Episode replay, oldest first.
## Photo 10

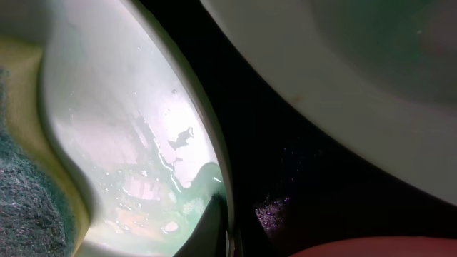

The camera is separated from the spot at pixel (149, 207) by 0.11 meters.
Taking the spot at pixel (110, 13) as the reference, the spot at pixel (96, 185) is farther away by 0.04 meters.
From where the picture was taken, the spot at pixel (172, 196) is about 0.10 meters away.
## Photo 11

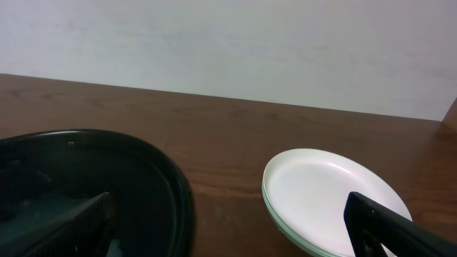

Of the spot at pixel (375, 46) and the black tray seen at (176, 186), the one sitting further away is the spot at pixel (375, 46).
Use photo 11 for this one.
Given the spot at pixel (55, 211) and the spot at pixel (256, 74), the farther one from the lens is the spot at pixel (256, 74).
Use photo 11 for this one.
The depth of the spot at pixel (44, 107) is 0.49 meters.
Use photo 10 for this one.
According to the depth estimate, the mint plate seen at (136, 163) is 0.10 meters from the camera.
